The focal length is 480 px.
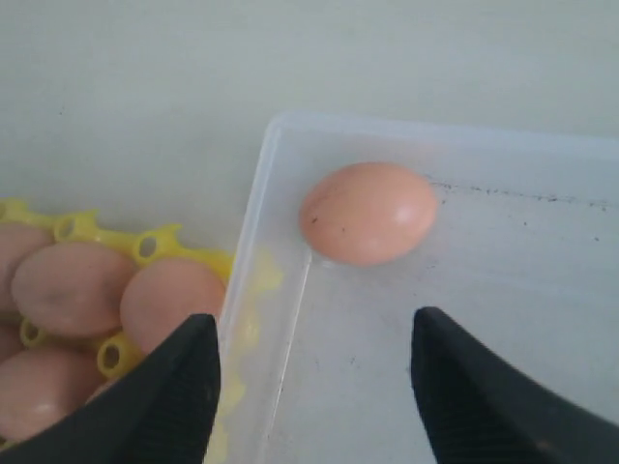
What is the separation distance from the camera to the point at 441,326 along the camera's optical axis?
10.4cm

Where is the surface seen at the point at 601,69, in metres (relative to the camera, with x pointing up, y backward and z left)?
(0.063, -0.212, -0.129)

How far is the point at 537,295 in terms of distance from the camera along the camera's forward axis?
0.664ft

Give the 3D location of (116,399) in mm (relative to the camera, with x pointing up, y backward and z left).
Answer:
(-31, -79, 32)

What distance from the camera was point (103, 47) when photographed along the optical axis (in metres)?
0.316

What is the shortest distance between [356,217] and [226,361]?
7.6cm

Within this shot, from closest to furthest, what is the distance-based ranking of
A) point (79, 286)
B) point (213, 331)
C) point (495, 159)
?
point (213, 331) < point (495, 159) < point (79, 286)

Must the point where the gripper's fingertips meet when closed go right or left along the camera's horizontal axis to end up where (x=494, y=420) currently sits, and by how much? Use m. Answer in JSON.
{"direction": "right", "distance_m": 0.027}

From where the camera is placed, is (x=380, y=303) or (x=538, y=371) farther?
(x=380, y=303)

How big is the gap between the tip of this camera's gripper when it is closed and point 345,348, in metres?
0.111

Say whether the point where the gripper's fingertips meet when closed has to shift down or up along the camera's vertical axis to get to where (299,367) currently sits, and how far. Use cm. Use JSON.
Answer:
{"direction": "down", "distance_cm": 4.2}

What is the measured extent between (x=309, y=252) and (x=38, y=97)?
0.742 ft

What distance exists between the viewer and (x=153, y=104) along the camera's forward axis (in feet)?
0.964

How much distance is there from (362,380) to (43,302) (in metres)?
0.144

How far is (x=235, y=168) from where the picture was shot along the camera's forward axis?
26.5cm

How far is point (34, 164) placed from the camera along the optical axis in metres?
0.317

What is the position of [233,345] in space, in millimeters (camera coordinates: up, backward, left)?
(-53, -192, 30)

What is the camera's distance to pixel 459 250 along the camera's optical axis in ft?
0.711

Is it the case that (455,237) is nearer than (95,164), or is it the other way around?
(455,237)

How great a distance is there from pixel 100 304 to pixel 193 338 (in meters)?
0.126

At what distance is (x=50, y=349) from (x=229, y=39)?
190 mm

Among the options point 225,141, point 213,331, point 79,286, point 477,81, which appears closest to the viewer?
point 213,331

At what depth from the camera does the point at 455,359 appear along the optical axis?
9.2cm

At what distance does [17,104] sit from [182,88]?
0.434 ft

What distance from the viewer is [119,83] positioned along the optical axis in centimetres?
30.6

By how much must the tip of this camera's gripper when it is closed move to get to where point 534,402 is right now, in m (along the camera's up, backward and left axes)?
(0.004, 0.045, -0.034)

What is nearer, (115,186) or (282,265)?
(282,265)
